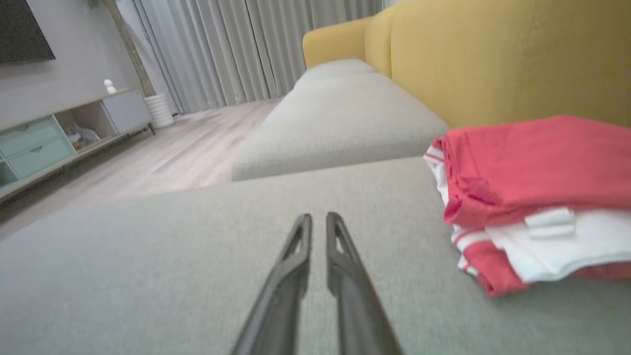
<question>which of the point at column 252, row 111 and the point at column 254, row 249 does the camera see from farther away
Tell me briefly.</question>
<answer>The point at column 252, row 111 sits farther back.</answer>
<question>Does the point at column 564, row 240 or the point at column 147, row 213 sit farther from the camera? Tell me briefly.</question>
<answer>That would be the point at column 147, row 213.</answer>
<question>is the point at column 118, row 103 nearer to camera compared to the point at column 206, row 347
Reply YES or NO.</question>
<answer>NO</answer>
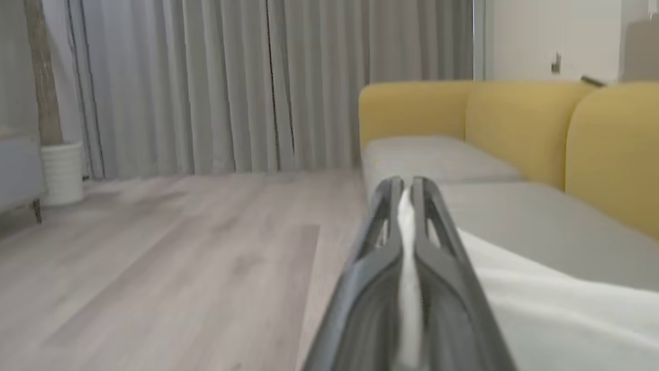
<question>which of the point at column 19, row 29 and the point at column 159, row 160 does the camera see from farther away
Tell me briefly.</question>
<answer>The point at column 159, row 160 sits farther back.</answer>
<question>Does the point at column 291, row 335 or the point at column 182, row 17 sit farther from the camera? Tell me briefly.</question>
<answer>That would be the point at column 182, row 17.</answer>
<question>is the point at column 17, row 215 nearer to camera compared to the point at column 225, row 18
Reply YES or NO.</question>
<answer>YES</answer>
